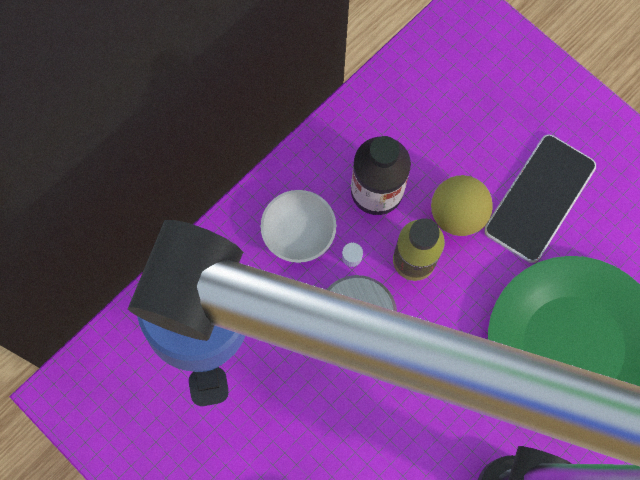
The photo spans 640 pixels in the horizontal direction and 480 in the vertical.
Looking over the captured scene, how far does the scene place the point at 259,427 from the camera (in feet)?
3.506

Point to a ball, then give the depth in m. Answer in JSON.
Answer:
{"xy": [461, 205], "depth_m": 1.070}

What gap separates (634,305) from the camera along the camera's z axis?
1093 mm

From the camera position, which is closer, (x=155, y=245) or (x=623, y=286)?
(x=155, y=245)

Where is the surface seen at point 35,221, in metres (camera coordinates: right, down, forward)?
(-0.365, -0.024, 1.290)

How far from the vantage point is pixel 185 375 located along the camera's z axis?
108.3 centimetres

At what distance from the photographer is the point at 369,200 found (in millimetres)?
1090

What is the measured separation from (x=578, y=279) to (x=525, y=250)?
0.065 metres

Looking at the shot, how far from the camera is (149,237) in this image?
1.672 metres

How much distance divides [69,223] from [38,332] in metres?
0.295

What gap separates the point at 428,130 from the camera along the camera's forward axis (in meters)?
1.163

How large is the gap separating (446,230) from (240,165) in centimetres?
73.2

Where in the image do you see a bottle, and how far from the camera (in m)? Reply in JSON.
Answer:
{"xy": [418, 249], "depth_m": 1.027}

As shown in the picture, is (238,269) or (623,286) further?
(623,286)

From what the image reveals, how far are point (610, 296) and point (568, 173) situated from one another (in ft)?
0.484

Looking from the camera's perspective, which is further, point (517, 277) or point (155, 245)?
point (517, 277)

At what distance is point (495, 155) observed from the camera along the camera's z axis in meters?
1.155

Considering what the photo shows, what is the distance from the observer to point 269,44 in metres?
1.461

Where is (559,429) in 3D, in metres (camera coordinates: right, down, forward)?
(0.124, 0.098, 0.520)
